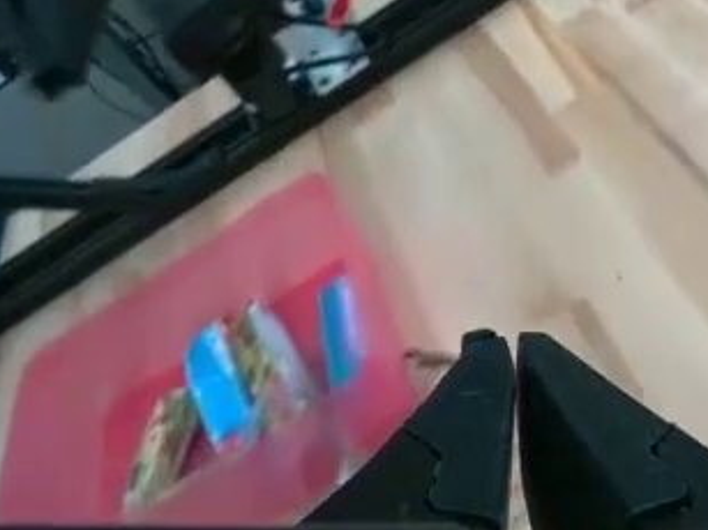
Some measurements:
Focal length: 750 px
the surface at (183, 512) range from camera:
38.5 centimetres
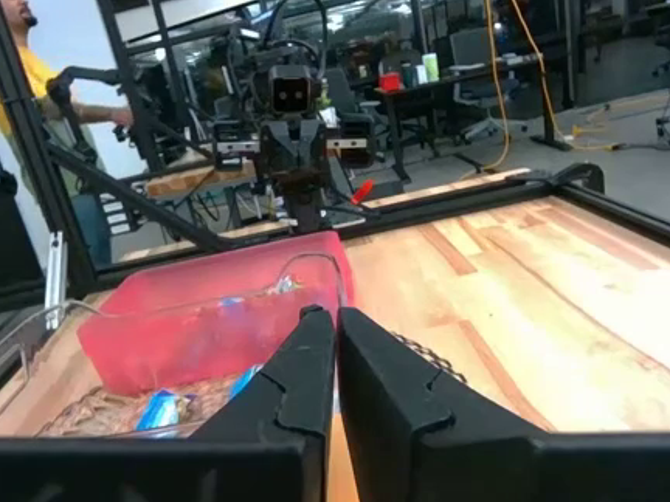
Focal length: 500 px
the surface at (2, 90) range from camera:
64.3 centimetres
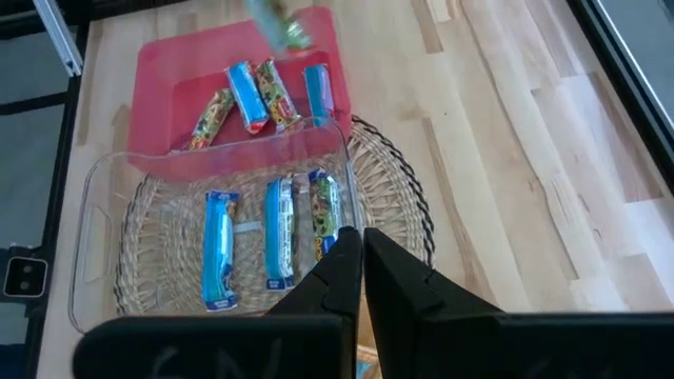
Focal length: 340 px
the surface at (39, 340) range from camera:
38.8 centimetres
